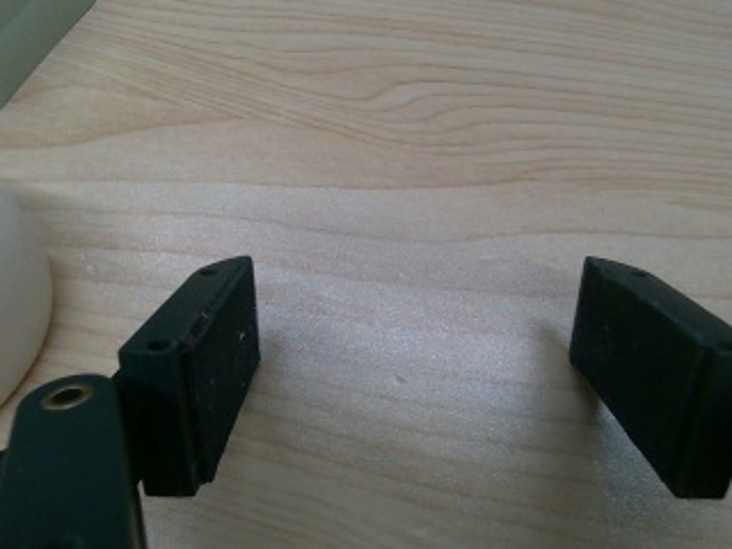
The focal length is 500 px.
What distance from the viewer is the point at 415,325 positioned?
0.354ft

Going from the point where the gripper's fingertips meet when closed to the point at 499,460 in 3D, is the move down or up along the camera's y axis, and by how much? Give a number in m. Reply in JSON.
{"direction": "down", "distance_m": 0.027}

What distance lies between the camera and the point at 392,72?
147 mm

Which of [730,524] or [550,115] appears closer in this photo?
[730,524]

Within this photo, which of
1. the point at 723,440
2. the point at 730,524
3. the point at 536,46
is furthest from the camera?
the point at 536,46

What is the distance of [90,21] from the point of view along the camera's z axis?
0.16 meters

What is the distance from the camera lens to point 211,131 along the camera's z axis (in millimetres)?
135

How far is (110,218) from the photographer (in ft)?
0.40

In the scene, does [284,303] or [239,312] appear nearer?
[239,312]

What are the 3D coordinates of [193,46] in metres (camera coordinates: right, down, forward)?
(-0.053, -0.070, 0.153)

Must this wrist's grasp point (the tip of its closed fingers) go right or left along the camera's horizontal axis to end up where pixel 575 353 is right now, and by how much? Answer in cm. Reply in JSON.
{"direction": "right", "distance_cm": 3.3}

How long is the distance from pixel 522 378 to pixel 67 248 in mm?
108

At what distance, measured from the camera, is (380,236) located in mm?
119

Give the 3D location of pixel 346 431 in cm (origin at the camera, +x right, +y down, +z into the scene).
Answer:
(-0.4, 3.1, 9.7)

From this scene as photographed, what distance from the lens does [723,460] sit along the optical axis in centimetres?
6.4

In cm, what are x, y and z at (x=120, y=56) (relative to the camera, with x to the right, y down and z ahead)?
(-7.5, -6.6, 15.1)

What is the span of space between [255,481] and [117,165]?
0.09 metres

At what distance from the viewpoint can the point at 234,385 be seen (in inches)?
3.10

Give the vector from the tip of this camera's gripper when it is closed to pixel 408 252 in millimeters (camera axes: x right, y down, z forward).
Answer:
(-1, -14, 4)

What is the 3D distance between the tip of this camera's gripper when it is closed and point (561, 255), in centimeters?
3.8

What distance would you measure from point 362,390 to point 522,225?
0.06m

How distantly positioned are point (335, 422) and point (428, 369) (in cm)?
2.2

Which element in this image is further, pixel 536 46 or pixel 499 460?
pixel 536 46

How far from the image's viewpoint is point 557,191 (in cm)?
12.5

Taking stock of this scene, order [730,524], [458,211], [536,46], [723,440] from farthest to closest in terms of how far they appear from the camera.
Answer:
[536,46], [458,211], [730,524], [723,440]

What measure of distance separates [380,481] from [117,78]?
0.13 metres

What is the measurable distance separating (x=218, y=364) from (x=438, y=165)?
0.08m
